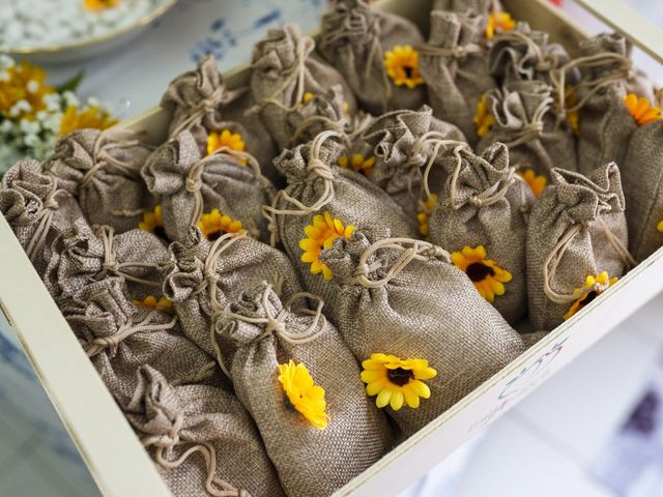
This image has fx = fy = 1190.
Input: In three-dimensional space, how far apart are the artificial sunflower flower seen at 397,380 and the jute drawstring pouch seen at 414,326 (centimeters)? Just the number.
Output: 3.3
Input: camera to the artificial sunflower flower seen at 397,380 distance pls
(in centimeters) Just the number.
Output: 69.8
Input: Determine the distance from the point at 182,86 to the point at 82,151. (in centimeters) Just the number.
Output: 8.2
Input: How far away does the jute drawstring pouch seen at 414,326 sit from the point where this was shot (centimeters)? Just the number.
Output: 70.3
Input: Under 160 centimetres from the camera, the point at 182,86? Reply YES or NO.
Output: YES
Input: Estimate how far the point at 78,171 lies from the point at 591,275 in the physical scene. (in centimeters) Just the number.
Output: 33.2
